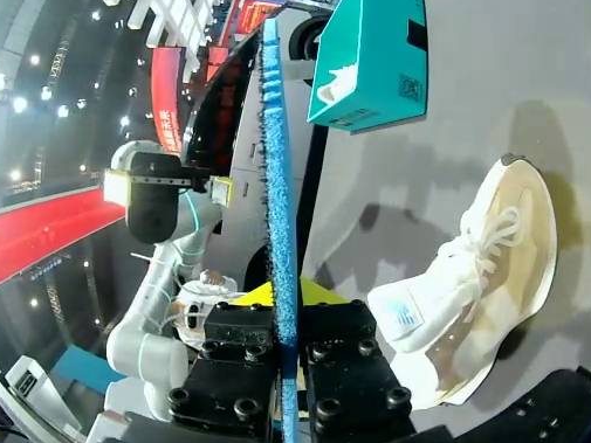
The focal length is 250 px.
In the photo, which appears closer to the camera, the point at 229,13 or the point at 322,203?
the point at 322,203

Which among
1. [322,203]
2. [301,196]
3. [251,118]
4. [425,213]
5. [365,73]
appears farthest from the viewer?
[301,196]

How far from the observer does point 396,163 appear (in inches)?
17.81

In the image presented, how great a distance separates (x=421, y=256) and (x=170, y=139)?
5.591m

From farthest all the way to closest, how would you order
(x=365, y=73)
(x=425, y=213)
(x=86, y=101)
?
(x=86, y=101) → (x=425, y=213) → (x=365, y=73)

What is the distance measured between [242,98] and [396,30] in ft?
7.715

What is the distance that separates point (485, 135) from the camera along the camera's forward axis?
0.230 meters

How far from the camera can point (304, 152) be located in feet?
8.242

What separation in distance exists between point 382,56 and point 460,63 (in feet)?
0.429

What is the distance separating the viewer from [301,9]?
7.063 ft

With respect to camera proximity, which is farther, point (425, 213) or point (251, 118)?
point (251, 118)

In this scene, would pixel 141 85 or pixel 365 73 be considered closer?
pixel 365 73

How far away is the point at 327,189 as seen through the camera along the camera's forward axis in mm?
891

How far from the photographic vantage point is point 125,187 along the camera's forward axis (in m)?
0.228

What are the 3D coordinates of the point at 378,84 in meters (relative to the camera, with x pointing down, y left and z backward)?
(-0.209, -0.132, -0.328)

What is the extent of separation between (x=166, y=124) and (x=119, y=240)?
122.31 inches

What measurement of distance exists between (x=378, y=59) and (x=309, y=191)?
229.0 cm

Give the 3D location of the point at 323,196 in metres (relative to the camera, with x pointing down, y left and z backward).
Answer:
(-0.091, -0.105, -0.920)

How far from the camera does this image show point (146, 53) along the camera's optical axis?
4238 millimetres

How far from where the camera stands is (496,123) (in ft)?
0.682

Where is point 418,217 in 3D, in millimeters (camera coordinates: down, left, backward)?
(-1, -200, -370)

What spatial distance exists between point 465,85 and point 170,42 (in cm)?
698.7

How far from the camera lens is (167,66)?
4.301m
